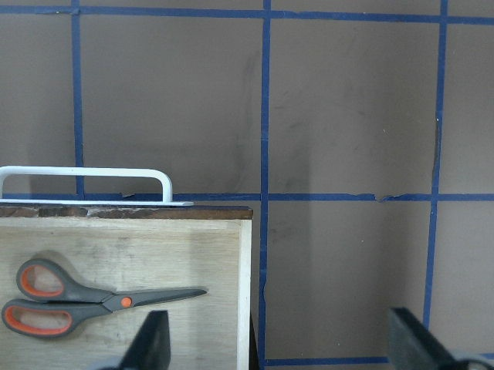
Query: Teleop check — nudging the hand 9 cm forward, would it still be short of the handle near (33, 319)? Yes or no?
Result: Yes
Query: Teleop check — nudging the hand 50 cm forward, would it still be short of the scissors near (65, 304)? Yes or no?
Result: No
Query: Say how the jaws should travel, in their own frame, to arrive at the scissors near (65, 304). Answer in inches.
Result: It's 7.7 in left, 3.1 in down and 7.6 in forward.
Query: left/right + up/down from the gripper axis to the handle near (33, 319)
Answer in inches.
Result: In the end effector's frame, pointing the fingers straight at the handle near (33, 319) calls for a shift of 9.1 in left and 3.8 in down.
